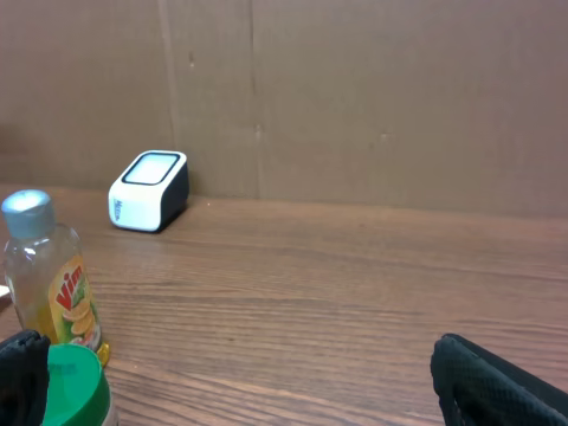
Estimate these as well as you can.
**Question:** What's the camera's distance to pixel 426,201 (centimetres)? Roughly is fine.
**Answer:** 61 cm or so.

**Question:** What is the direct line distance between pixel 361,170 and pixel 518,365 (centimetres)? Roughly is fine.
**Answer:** Around 34 cm, point to point.

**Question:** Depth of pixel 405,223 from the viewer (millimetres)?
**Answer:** It's roughly 571 mm from the lens.

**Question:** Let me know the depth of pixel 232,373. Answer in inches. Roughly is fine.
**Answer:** That's 13 in.

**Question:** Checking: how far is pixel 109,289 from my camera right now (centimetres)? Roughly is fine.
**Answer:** Roughly 42 cm from the viewpoint.

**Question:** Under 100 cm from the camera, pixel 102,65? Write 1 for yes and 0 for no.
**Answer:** 1

